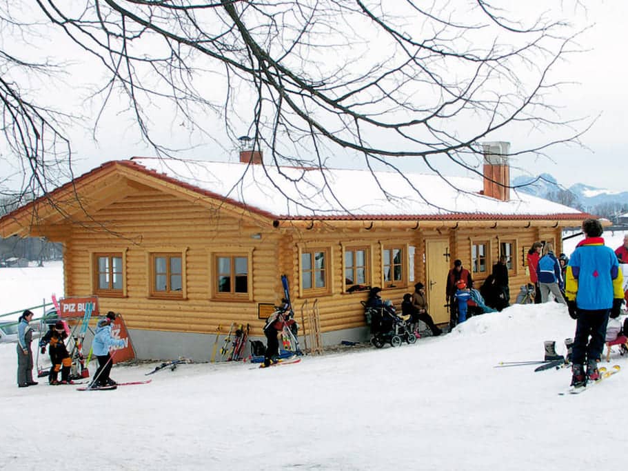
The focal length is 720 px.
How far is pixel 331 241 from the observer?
47.5 feet

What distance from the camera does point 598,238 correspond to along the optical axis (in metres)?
6.69

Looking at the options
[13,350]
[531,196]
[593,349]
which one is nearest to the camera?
[593,349]

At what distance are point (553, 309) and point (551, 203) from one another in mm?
11189

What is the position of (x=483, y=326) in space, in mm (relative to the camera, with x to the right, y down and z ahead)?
(3222, 1729, 13714)

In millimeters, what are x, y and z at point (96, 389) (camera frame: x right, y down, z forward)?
(-3550, 2513, 11905)

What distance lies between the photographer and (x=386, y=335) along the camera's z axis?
14.1m

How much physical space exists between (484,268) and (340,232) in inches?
238

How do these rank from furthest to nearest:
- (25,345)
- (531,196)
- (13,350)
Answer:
1. (531,196)
2. (13,350)
3. (25,345)

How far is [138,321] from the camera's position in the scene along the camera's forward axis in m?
15.5

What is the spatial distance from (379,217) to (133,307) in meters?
5.67

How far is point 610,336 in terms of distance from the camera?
759cm

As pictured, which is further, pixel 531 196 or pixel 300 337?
pixel 531 196

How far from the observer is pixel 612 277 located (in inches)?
264

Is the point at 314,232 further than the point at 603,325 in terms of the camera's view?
Yes

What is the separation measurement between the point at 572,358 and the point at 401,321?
25.3ft

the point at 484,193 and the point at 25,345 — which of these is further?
the point at 484,193

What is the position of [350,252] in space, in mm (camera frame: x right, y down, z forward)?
(760, 359, 15060)

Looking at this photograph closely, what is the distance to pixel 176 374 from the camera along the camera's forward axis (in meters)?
13.1

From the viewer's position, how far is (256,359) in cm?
1309

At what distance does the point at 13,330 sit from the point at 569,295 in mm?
21592

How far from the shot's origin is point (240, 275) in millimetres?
14284

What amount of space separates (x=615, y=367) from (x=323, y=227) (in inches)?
249
